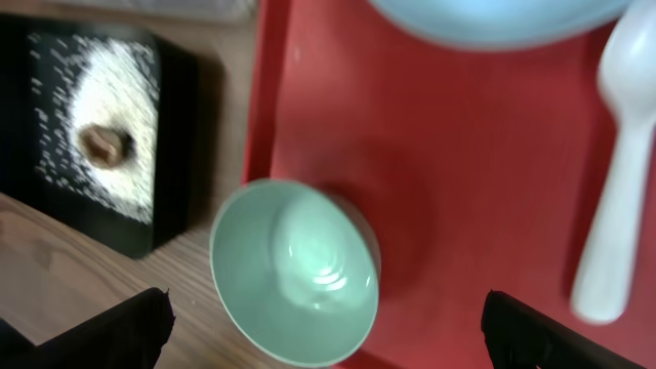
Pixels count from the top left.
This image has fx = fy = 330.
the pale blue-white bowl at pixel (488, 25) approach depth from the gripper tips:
12.0 cm
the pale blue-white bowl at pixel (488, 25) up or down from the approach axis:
up
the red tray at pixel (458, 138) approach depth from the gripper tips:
11.4 cm
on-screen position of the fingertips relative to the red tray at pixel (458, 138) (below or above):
below
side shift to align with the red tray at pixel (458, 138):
7.7 cm to the right
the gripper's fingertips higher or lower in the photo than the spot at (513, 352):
higher
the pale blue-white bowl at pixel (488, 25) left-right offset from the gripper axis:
8.5 cm to the right
